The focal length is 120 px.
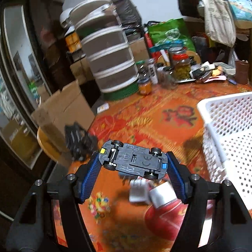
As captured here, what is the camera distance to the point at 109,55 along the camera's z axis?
509mm

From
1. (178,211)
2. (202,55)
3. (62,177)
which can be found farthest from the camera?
(202,55)

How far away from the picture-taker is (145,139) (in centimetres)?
36.4

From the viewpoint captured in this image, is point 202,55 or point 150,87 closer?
point 150,87

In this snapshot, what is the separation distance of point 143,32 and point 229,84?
0.825 meters

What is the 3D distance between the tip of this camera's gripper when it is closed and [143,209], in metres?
0.169

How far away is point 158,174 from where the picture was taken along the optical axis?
9.7 cm

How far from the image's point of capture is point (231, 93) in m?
0.358

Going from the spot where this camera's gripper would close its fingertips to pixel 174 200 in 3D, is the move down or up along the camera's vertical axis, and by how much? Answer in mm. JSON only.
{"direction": "down", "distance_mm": 118}

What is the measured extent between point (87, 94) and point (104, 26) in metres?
0.803

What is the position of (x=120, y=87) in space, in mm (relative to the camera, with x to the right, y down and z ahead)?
(-29, -207, 615)

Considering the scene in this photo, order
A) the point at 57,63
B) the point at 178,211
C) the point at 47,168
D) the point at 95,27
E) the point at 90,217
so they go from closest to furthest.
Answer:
the point at 178,211 < the point at 90,217 < the point at 95,27 < the point at 47,168 < the point at 57,63

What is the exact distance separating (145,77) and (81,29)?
0.438 meters

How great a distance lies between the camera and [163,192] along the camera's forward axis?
0.196 meters

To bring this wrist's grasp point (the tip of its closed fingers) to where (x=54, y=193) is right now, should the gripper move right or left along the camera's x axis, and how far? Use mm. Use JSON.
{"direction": "left", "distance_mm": 57}

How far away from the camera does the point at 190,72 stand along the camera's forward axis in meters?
0.518

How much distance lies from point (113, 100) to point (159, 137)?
40.4cm

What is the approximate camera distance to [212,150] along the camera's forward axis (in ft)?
0.543

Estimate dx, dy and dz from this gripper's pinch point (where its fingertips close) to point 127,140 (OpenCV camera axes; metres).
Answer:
(-0.001, 0.018, 0.256)

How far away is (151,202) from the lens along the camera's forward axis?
8.14 inches

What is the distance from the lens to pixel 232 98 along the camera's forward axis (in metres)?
0.177

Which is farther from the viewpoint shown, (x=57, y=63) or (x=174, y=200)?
(x=57, y=63)

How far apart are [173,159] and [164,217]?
179 mm

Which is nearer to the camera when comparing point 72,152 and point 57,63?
point 72,152

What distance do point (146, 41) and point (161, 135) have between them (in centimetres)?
94.7

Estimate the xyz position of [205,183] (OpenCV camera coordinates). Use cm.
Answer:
(5.2, 3.9, 5.9)

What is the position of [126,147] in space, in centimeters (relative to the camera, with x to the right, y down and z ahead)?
(0.0, 2.1, 11.5)
